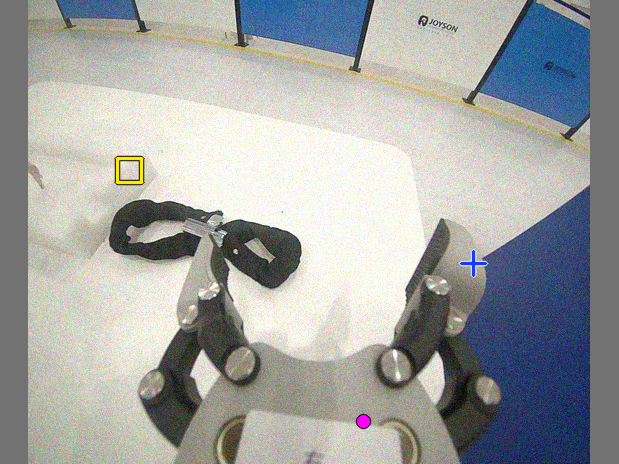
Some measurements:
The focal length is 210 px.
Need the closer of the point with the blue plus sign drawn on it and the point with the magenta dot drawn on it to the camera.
The point with the magenta dot drawn on it.
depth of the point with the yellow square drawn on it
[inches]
11.4 in.
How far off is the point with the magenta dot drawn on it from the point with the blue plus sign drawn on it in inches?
2.8 in.
